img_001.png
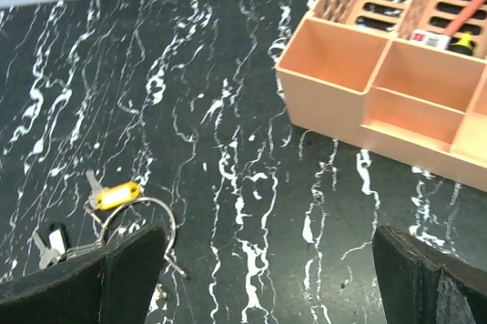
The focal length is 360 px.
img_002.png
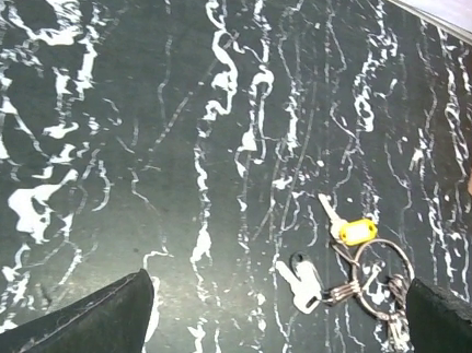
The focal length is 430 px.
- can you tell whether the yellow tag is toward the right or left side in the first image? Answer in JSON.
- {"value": "left"}
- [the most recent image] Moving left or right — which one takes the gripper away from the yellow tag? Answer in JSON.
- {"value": "left"}
